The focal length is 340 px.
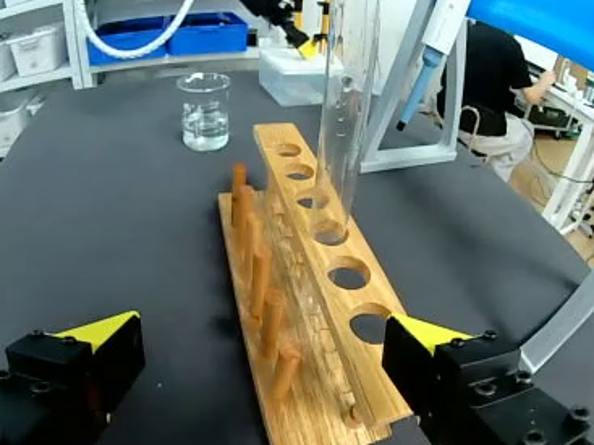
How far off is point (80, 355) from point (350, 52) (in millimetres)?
133

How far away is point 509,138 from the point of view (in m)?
1.335

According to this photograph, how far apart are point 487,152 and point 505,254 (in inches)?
52.09

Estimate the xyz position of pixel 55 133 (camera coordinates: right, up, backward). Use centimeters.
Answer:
(-36.6, 13.1, -41.3)

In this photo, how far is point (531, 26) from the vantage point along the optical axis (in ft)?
0.630

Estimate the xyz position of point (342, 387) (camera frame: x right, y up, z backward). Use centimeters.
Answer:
(2.9, -9.9, -18.8)

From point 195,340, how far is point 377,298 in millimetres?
131

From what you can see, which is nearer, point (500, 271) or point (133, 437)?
point (133, 437)

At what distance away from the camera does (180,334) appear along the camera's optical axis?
218 millimetres

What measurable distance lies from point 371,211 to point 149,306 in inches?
8.94

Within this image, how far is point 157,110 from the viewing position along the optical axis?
0.487 m

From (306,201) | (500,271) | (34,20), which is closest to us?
(306,201)

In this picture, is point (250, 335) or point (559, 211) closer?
point (250, 335)

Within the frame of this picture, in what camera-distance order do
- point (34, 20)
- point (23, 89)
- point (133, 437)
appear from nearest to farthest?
point (133, 437) → point (34, 20) → point (23, 89)

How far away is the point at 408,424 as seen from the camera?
0.597 ft

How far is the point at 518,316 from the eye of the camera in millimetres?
249

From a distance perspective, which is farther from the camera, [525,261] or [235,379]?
[525,261]

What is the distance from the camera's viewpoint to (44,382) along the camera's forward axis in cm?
5.8

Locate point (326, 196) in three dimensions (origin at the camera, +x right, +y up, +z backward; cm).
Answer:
(1.4, 1.3, -16.6)

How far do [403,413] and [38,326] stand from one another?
249 mm

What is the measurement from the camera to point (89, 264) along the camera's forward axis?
9.84 inches

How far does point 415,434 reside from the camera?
0.177 metres

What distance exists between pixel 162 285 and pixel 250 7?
16.29 inches
